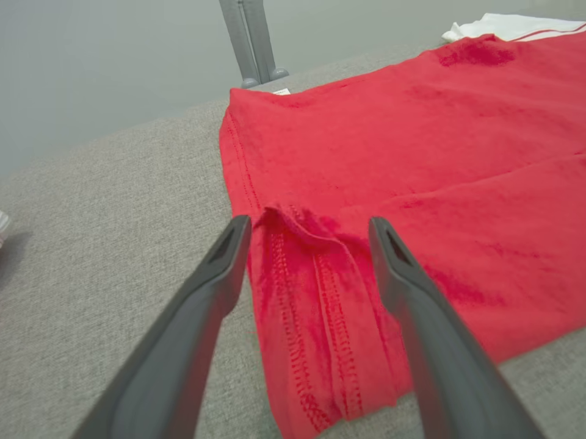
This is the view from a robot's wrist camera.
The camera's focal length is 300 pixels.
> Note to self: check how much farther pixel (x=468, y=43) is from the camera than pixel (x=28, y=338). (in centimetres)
9.7 cm
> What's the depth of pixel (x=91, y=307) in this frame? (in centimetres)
16.0 cm
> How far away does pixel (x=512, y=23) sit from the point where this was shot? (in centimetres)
31.8 cm
